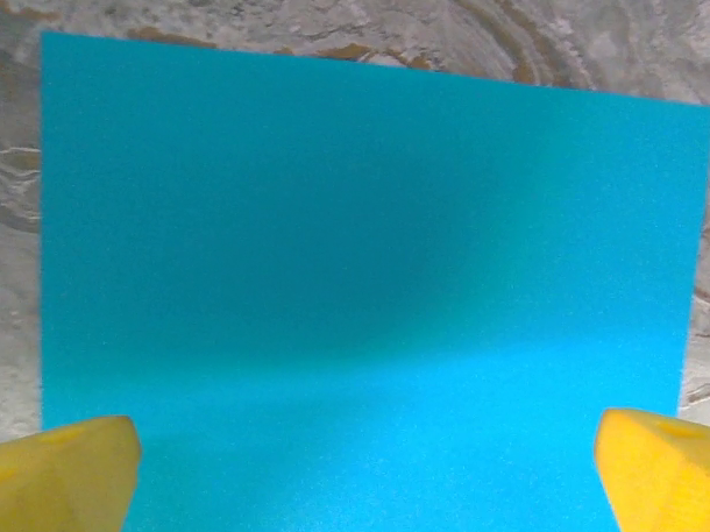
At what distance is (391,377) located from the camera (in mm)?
137

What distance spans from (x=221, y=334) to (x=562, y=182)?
11.1cm

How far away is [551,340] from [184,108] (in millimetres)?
128

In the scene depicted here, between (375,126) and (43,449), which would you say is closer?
(43,449)

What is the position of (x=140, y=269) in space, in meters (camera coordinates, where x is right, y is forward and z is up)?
(-0.058, 0.123, -0.001)

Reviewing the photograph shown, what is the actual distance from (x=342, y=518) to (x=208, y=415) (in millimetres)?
52

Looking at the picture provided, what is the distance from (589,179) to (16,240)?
0.164 meters

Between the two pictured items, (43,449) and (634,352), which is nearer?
(43,449)

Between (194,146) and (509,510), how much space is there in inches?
5.82

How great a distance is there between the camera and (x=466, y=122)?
5.23 inches

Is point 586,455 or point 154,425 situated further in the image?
point 586,455

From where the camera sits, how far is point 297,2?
123 millimetres

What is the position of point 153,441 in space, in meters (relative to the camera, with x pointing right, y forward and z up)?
(-0.057, 0.128, -0.050)

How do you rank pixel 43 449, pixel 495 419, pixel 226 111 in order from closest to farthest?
1. pixel 43 449
2. pixel 226 111
3. pixel 495 419

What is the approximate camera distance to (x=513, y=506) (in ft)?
0.484

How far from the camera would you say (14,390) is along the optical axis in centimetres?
12.2

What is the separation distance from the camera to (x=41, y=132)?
117 mm

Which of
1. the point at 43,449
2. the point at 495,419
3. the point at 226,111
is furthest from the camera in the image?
the point at 495,419

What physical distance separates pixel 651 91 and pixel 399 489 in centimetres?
14.7

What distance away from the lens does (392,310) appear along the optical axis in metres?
0.135

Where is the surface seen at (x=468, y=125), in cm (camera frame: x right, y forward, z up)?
(3.3, 13.3, 4.1)

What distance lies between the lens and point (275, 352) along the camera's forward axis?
5.16 inches

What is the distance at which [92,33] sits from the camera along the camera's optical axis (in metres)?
0.116
